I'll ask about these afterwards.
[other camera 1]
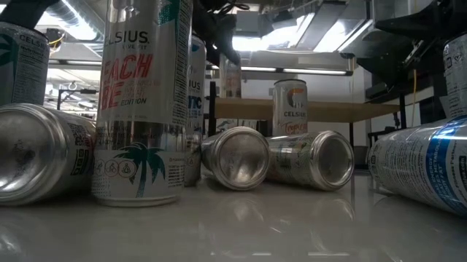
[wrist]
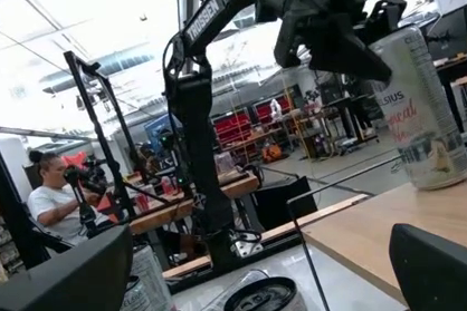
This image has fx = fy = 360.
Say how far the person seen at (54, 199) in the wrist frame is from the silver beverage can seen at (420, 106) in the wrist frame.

2.48 meters

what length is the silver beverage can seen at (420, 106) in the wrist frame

0.16 meters

